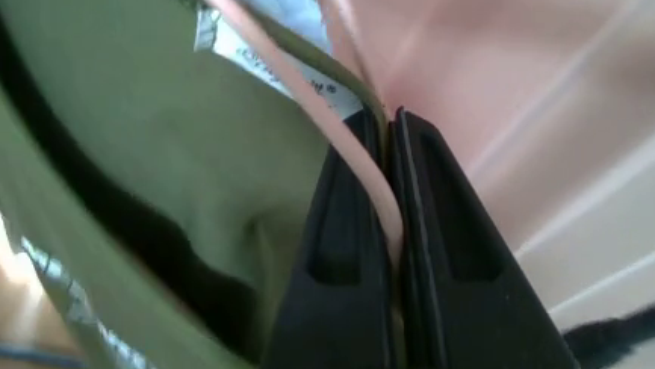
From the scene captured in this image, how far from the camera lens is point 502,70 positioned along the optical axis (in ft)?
1.793

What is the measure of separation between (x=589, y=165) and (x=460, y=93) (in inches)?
9.21

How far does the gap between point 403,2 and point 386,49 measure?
0.215 feet

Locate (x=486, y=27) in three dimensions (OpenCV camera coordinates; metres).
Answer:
(0.167, -0.164, 0.501)

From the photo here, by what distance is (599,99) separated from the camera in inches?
22.04

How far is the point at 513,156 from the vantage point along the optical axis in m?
0.670

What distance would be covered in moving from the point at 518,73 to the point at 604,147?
0.186 meters

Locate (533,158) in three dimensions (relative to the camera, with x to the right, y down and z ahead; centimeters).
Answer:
(28.5, -3.6, 66.9)

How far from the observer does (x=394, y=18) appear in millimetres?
507

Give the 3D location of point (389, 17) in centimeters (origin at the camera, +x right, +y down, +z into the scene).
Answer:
(6.6, -17.6, 50.8)

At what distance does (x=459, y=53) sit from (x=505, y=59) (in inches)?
2.07

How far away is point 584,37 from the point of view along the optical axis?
0.493 meters

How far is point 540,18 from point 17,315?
967 millimetres

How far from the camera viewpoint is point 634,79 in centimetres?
53.0

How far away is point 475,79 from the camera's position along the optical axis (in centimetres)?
56.4

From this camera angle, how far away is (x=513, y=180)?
71.9cm

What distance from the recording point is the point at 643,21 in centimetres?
47.0
